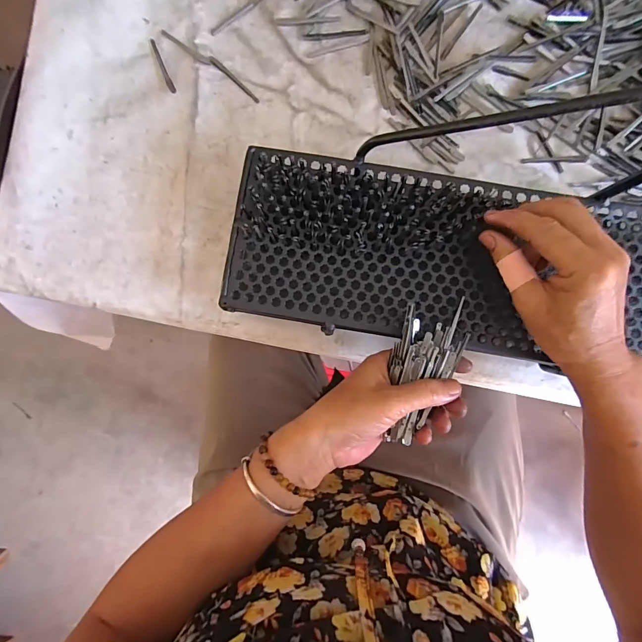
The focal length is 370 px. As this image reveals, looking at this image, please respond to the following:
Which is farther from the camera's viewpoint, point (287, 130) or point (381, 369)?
point (287, 130)

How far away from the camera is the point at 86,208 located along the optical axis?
39.3cm

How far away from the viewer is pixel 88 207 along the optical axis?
39.3cm

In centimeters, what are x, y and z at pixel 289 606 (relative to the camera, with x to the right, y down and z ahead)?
(-1.9, 17.4, 22.6)

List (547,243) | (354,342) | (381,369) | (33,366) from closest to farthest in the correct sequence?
1. (547,243)
2. (381,369)
3. (354,342)
4. (33,366)

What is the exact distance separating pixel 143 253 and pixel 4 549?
3.624 ft

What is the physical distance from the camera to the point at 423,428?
28.9 centimetres

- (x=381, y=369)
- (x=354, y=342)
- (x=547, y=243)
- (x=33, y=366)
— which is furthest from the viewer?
(x=33, y=366)

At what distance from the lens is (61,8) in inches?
15.38

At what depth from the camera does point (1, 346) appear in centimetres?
101.0

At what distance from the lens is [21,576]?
96.7 centimetres

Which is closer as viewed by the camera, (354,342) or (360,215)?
(360,215)

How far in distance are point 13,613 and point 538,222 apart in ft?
4.608

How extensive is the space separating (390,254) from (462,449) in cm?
23.4

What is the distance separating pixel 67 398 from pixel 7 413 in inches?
7.44

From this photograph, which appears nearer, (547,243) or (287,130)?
(547,243)

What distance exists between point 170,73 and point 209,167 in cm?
11.2

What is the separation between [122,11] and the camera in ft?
1.301

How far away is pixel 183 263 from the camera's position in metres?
0.382

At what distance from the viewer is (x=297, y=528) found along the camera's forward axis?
34.1cm

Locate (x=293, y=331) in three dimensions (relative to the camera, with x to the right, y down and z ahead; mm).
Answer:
(-28, 10, 376)

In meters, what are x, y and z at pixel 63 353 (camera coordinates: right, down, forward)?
(-0.689, 0.088, 0.990)

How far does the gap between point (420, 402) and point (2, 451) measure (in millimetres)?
1250
